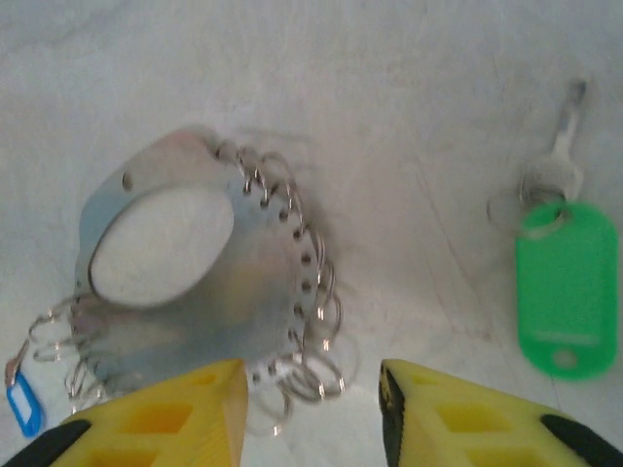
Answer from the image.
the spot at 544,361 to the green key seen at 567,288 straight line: 2.3 cm
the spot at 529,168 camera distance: 10.5 cm
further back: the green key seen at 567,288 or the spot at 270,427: The spot at 270,427
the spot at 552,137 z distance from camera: 10.2 cm
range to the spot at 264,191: 14.9 cm
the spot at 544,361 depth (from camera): 10.5 cm
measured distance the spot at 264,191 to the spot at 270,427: 9.7 cm
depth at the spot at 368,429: 13.5 cm
